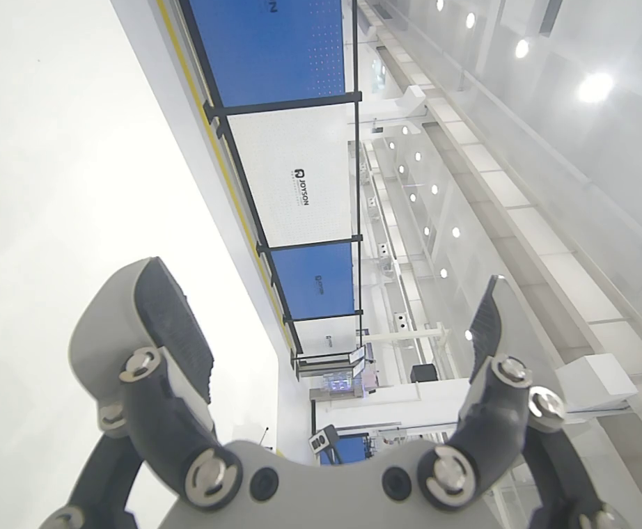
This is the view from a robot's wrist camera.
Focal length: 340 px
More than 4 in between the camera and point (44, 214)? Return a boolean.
True

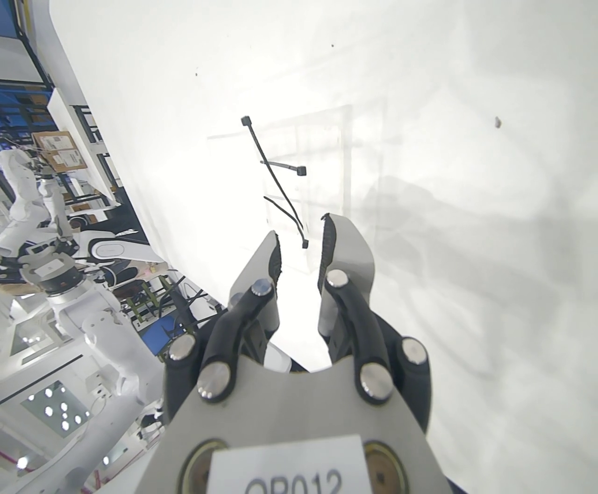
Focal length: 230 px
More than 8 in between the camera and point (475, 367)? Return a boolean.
False

